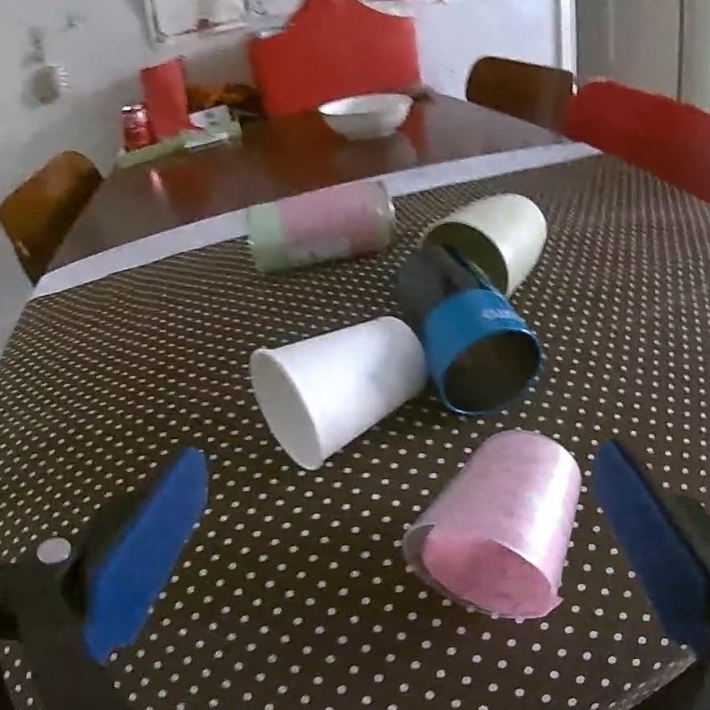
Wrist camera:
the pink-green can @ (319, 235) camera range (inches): 17.6
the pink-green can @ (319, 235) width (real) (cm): 6.6
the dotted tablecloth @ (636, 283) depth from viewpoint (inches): 16.0
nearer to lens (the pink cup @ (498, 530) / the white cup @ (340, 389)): pink cup
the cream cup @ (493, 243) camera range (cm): 34.6
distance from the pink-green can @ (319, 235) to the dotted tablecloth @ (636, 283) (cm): 28.9
